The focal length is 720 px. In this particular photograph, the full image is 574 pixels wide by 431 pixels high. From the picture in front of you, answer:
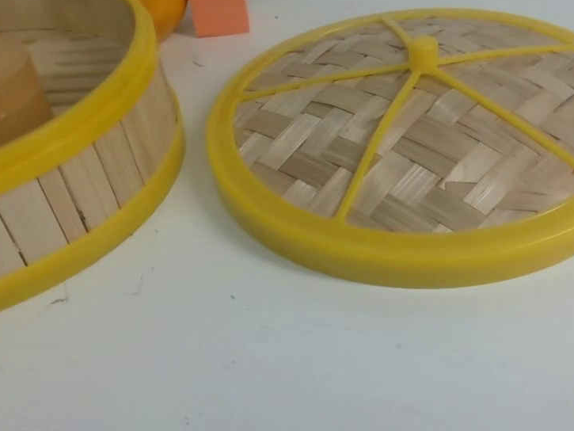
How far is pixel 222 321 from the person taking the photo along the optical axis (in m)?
0.296

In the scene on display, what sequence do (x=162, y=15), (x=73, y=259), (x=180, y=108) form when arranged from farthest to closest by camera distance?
(x=162, y=15)
(x=180, y=108)
(x=73, y=259)

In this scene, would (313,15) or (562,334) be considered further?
(313,15)

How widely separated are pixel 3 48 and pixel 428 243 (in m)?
0.214

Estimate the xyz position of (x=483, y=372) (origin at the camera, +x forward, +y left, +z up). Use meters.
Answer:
(0.259, -0.073, -0.058)

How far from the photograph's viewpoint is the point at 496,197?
11.60 inches

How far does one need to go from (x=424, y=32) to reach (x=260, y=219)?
0.498 ft

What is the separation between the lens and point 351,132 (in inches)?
13.07

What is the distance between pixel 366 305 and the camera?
29.2 cm

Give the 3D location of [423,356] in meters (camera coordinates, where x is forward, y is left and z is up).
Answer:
(0.269, -0.052, -0.054)

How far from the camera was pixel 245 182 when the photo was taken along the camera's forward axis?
1.090ft

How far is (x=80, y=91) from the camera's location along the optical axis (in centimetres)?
40.0

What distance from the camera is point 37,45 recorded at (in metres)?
0.446

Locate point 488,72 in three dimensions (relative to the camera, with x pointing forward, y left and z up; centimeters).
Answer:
(34.7, -9.9, 7.0)

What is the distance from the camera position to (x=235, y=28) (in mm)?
487

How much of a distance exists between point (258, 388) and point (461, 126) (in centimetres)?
14.7

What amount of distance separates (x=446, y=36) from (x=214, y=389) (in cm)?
22.8

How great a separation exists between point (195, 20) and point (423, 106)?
8.19 inches

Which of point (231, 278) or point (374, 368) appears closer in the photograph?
point (374, 368)

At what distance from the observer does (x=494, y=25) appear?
403 mm

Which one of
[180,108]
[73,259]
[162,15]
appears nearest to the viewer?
[73,259]

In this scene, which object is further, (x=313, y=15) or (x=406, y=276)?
(x=313, y=15)

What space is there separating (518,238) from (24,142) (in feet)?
0.646
